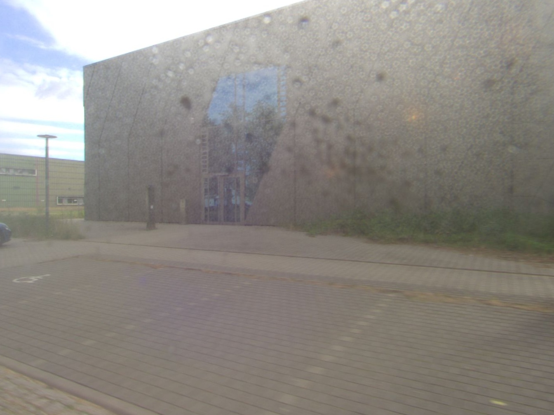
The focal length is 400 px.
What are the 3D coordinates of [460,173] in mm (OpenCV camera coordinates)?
(6684, -1221, 15768)

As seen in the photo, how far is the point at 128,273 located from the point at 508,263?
835 centimetres

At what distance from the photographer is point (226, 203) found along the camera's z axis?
24.2 meters

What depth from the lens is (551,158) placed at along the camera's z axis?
14575 mm

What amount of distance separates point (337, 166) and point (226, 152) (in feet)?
112

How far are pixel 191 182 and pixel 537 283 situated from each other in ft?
55.1

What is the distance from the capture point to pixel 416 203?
16442 mm

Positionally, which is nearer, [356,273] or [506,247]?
[356,273]

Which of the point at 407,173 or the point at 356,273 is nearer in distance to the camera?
the point at 356,273

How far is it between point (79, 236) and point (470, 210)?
48.5ft

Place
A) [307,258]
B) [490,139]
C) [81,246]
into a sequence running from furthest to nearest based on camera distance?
[490,139], [81,246], [307,258]

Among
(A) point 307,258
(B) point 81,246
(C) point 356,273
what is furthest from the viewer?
(B) point 81,246

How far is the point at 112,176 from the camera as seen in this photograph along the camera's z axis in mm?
24569

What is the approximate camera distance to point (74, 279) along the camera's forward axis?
312 inches

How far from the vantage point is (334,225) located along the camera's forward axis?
15.9 m

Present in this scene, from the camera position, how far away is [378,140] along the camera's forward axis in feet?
56.1

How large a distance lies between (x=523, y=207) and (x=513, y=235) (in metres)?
4.40

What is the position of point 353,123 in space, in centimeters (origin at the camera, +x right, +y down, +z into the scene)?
(318, -340, 1749)

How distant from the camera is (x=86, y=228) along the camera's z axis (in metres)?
19.7

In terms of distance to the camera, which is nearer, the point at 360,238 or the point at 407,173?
the point at 360,238

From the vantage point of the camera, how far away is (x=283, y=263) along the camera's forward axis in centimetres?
970

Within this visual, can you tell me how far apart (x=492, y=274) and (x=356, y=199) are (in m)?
9.28

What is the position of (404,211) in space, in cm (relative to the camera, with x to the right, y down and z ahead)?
(495, 15, 1662)
